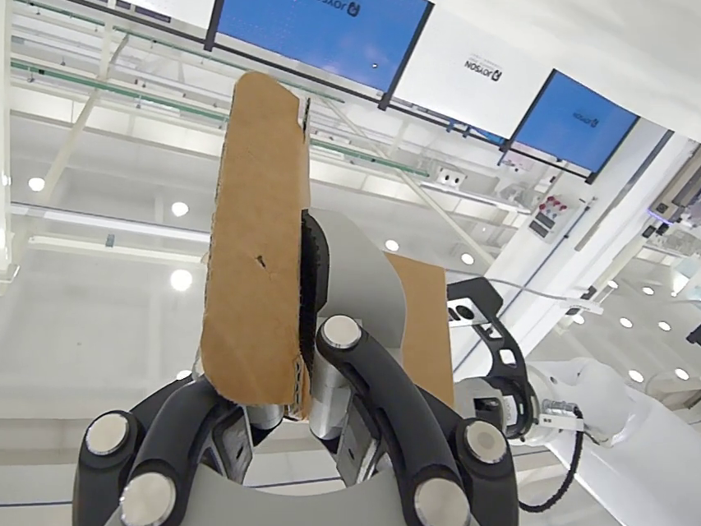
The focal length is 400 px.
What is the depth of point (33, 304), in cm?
347.2
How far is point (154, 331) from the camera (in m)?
3.65
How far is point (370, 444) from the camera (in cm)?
7.7
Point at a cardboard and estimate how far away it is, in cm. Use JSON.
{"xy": [248, 345], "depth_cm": 8.3}
